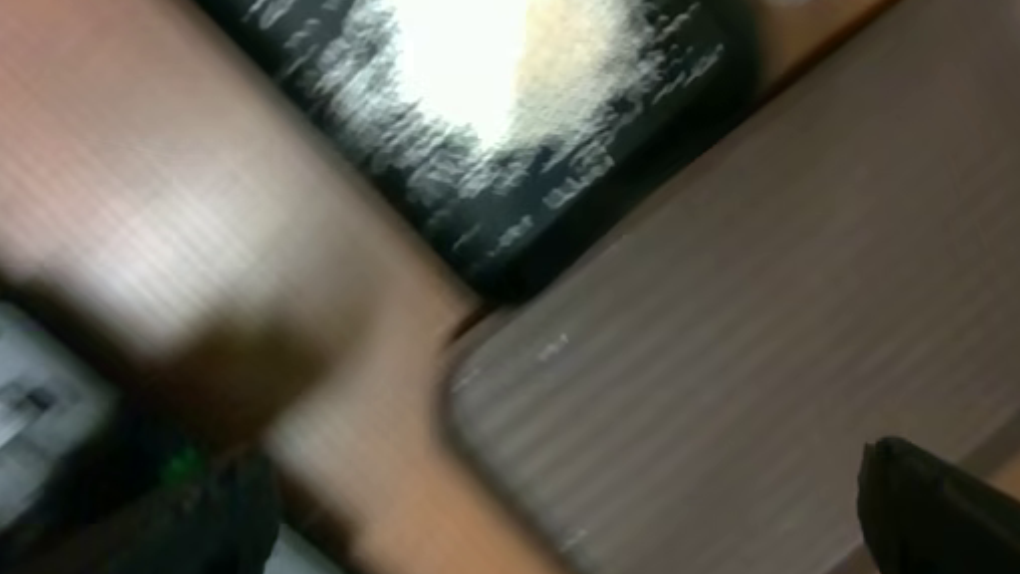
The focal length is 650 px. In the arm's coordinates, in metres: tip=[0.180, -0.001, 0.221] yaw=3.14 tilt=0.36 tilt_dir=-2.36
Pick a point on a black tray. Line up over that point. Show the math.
Black tray: pixel (519, 233)
Where the gripper would land: (438, 217)
Error right in the image ≈ 0.040 m
Error up in the image ≈ -0.010 m
Image right, in the arm's axes = (cos(yaw), sin(yaw)) = (cos(3.14), sin(3.14)) = (-1.000, 0.002)
Image up, in the arm's axes = (-sin(yaw), cos(yaw)) = (-0.002, -1.000)
Move = error right × image right + error up × image up = 0.040 × (-1.000, 0.002) + (-0.010) × (-0.002, -1.000) = (-0.040, 0.010) m
Goal = tip + move = (0.180, -0.001) + (-0.040, 0.010) = (0.140, 0.009) m
Distance to move = √((-0.040)² + 0.010²) = 0.041 m
Lined up already (within 0.02 m)? 0.041 ≥ 0.02, so no
